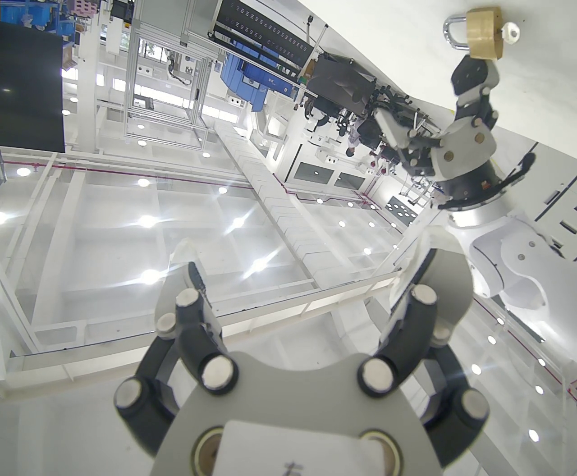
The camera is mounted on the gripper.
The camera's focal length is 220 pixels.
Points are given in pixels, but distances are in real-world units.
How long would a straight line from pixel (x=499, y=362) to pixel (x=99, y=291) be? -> The distance from pixel (x=499, y=362) to pixel (x=99, y=291) is 6.92 meters.
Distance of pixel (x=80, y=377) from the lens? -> From where the picture was taken, pixel (x=80, y=377) is about 1.83 meters away.
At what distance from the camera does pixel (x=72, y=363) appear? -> The distance between the lens and pixel (x=72, y=363) is 1.74 meters.
